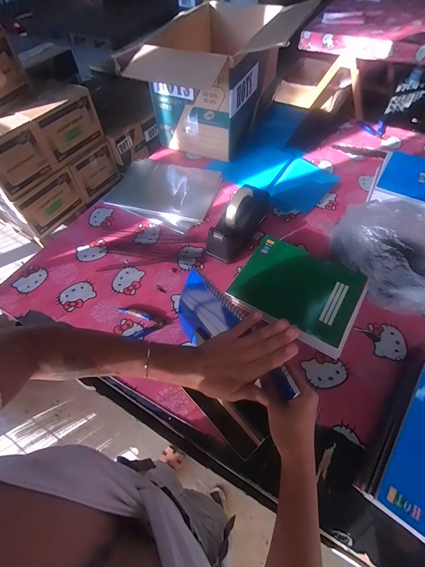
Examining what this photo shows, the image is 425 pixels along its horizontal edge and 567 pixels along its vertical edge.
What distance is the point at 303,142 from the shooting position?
3.429 feet

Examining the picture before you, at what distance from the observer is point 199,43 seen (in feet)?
3.71

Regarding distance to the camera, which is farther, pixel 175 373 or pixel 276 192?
pixel 276 192

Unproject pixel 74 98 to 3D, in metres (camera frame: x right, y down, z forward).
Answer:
(-0.833, -1.114, 1.737)

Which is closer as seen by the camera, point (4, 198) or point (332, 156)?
point (332, 156)

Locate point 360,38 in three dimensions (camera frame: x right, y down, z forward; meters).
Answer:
(0.869, -1.435, 1.694)

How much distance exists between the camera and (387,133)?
41.49 inches

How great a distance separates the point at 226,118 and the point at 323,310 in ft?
2.14

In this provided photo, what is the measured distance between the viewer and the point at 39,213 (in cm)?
183.2

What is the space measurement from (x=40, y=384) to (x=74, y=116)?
1557 millimetres

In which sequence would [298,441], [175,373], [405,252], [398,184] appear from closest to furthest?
[298,441] < [175,373] < [405,252] < [398,184]

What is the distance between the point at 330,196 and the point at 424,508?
0.75 metres

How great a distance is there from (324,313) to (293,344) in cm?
26.1

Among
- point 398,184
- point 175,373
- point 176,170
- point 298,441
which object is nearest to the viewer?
point 298,441

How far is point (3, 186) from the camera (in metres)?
1.60

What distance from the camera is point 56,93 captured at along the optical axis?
1.72 meters

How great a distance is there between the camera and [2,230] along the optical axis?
6.886 feet

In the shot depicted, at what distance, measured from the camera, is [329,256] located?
2.374 ft

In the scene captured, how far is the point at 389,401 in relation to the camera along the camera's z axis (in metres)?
0.53

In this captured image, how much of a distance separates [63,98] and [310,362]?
200.4cm

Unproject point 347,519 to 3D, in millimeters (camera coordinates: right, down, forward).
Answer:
(211, 367, 450)

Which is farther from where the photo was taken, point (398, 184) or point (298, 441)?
point (398, 184)

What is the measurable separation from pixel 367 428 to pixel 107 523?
461mm
